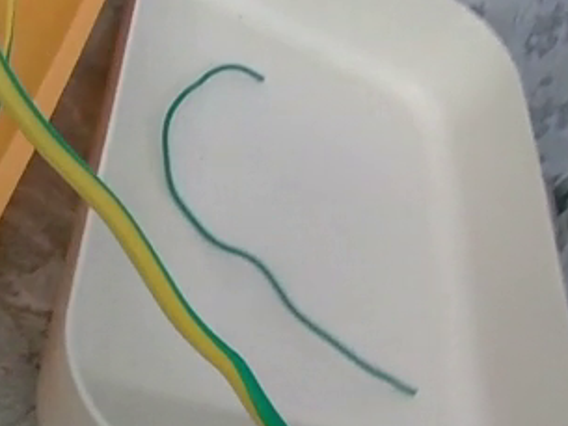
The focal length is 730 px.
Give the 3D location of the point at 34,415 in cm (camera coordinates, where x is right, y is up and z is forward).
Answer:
(-9.9, -8.1, 29.3)

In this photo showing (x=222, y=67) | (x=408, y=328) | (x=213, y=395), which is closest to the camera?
(x=213, y=395)

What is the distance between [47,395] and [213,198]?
16.4 cm

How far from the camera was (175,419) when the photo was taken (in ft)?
1.038

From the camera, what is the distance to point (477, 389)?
0.405 m

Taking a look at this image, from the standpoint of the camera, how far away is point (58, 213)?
0.352 m

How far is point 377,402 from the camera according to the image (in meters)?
0.376

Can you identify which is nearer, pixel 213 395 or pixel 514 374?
pixel 213 395

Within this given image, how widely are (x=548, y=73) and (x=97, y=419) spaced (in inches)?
17.75

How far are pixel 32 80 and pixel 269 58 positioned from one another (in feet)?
0.542

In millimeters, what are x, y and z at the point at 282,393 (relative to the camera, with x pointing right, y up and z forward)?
(-1, -88, 350)

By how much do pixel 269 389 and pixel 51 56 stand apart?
0.193 metres

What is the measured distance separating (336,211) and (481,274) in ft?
0.327

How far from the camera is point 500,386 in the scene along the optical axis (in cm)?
39.4

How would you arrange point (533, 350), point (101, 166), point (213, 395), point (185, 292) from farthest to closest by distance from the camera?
point (533, 350) > point (185, 292) > point (213, 395) > point (101, 166)

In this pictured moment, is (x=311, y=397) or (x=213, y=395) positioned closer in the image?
(x=213, y=395)

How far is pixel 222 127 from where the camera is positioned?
43.0cm

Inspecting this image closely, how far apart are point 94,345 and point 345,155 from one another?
0.721 feet

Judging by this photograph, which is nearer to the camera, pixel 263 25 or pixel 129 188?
pixel 129 188

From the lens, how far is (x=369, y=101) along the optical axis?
20.40 inches

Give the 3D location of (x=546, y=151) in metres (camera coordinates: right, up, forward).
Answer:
(0.226, 0.053, 0.614)

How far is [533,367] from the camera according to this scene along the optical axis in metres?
0.378

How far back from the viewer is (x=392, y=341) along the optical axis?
40.6 centimetres
